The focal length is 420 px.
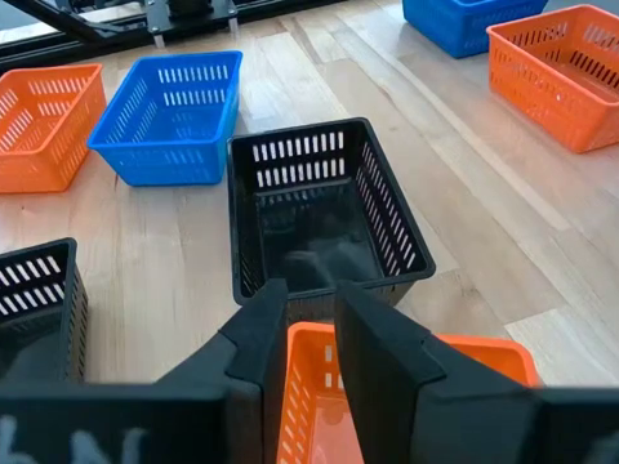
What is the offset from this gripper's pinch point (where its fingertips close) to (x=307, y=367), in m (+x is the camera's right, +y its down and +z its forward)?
(-0.003, 0.056, 0.120)

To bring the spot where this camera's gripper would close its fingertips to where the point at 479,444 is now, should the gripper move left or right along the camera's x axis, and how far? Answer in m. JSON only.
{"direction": "right", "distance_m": 0.018}

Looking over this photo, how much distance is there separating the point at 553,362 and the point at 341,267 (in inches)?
5.39

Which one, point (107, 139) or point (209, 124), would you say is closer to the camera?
point (107, 139)

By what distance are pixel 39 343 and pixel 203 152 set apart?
0.182 m

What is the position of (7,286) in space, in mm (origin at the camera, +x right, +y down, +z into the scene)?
(-205, 37, 264)

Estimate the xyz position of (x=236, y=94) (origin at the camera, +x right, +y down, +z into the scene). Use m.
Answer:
(-0.073, -0.137, 0.410)

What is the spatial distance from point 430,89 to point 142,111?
306 millimetres

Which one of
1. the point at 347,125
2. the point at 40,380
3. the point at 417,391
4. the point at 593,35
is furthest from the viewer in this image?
the point at 593,35

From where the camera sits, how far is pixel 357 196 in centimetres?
34.5

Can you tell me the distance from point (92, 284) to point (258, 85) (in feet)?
0.989

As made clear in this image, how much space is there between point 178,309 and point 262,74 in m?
0.336

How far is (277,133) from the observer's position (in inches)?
12.85

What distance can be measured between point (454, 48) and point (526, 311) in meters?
0.344

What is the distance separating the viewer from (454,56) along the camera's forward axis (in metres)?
0.501

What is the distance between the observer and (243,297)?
0.230m

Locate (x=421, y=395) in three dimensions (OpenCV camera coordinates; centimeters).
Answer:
(1.6, 2.4, 6.3)

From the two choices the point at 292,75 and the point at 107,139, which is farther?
the point at 292,75

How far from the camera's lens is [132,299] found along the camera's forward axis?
0.948ft

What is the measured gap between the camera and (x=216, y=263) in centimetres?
30.9

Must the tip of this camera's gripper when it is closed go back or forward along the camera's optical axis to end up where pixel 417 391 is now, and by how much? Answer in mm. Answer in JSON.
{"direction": "back", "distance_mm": 46}

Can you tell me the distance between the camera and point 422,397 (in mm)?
62

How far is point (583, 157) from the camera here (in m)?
0.369

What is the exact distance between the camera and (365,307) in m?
0.089

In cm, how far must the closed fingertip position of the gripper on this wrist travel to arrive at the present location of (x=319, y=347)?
11.8

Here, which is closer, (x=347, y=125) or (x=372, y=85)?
(x=347, y=125)

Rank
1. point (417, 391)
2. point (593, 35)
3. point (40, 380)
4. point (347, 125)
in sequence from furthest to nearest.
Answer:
point (593, 35)
point (347, 125)
point (40, 380)
point (417, 391)
